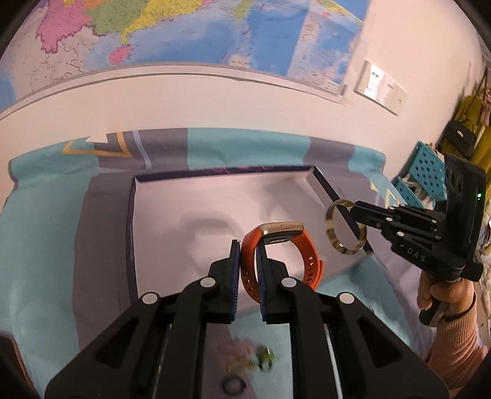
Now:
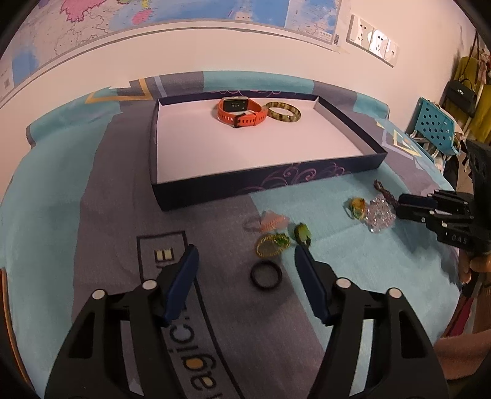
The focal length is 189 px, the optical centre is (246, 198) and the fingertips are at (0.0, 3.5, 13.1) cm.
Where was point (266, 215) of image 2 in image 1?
[239, 341]
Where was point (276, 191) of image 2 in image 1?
[250, 316]
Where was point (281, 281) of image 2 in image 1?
[245, 389]
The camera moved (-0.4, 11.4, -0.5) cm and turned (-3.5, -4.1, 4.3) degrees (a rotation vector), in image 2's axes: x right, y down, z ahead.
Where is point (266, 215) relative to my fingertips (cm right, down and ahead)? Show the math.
Match in image 1: (239, 341)
Lens distortion: too large to triangulate
Depth ≈ 15.8 cm
Right of the camera = (x − centre x) × depth ÷ focal length = (266 − 246) × 15.8 ÷ 189 = 1.7 cm
Down from the camera = (y − centre y) × depth ÷ focal length = (215 − 198) × 15.8 ÷ 189 = 1.4 cm
Offset = (right, down, depth) − fingertips = (1.7, 1.4, 15.8) − (0.0, 3.5, 13.1) = (1.7, -2.1, 2.7) cm
Is that point where the fingertips would close? no
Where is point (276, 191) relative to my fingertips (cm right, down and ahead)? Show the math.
Match in image 1: (250, 316)
Lens distortion: too large to triangulate
Depth ≈ 17.8 cm
Right of the camera = (x − centre x) × depth ÷ focal length = (276 − 246) × 17.8 ÷ 189 = 2.8 cm
Down from the camera = (y − centre y) × depth ÷ focal length = (191 − 198) × 17.8 ÷ 189 = -0.7 cm
Offset = (right, down, depth) − fingertips = (2.8, -0.7, 17.8) − (0.0, 3.5, 13.1) = (2.8, -4.2, 4.7) cm
Is that point where the fingertips would close? no
